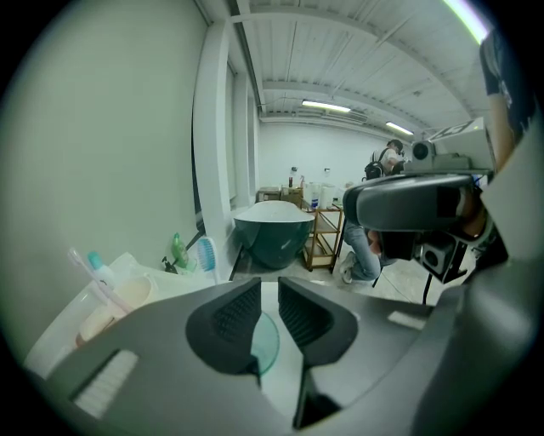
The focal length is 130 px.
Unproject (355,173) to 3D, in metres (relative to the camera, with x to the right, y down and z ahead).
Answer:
(2.820, -1.490, 3.723)

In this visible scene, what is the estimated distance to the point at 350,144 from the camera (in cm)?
339.4

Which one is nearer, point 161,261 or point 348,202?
point 348,202

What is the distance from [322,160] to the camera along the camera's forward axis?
11.919 feet

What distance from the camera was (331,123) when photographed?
2.980 meters

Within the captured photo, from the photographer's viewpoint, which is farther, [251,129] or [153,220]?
[251,129]

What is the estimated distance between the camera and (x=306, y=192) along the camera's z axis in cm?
132.9

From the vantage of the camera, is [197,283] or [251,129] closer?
[197,283]

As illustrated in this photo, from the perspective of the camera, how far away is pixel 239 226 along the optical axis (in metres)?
1.031

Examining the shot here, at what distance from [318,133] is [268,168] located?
187.0 cm

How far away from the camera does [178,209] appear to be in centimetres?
76.6

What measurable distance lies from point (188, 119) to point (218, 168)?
0.449 m

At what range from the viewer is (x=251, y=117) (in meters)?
2.135

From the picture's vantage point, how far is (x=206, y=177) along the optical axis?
93.6cm

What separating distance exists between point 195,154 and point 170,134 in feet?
0.922

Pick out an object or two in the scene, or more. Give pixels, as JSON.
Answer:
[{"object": "pale beige round cup", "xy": [127, 294]}]

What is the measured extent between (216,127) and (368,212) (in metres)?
1.107

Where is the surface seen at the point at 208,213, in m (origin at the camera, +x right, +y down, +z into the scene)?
(-0.540, -0.039, 1.046)
